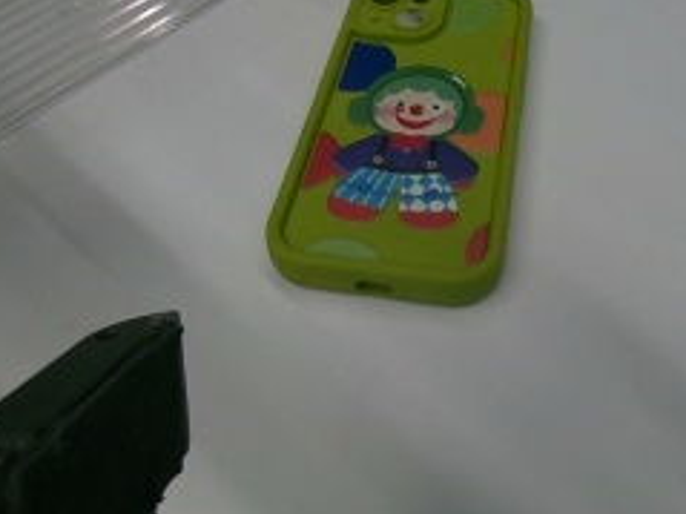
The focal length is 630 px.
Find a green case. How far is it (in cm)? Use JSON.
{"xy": [388, 222], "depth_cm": 19.9}
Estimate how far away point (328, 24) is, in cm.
27.3
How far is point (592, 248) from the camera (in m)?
0.203
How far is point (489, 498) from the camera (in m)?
0.164
